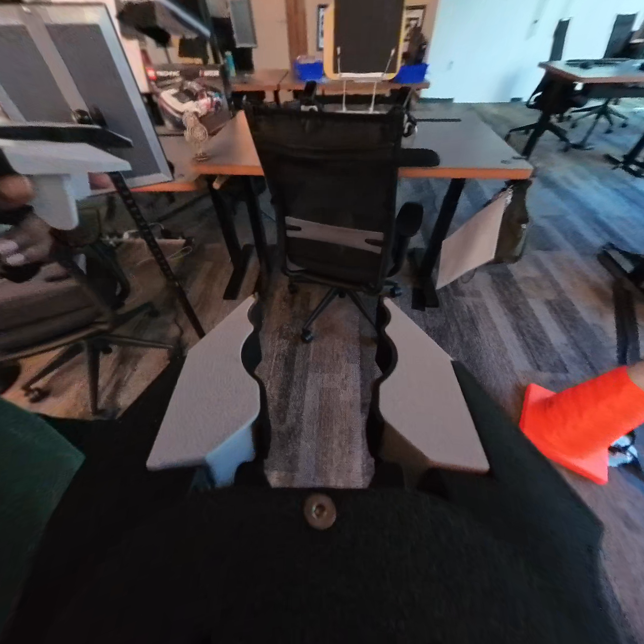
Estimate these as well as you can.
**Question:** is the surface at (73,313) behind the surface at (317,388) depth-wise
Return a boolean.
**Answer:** False

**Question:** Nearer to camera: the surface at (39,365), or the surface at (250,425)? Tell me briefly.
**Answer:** The surface at (250,425) is closer.

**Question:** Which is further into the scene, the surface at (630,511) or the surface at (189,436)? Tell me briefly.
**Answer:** The surface at (630,511), I'd say.

